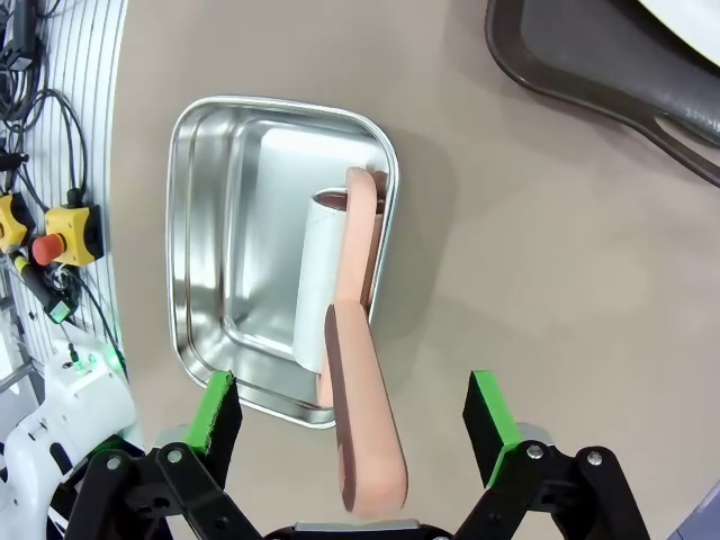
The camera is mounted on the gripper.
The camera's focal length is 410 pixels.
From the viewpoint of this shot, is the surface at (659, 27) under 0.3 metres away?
yep
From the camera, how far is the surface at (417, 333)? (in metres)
0.262 metres
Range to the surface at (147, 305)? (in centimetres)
32.2 centimetres
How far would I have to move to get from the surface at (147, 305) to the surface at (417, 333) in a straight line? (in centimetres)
23.0 centimetres
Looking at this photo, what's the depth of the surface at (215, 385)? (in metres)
0.124 metres
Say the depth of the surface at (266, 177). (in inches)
9.9 inches
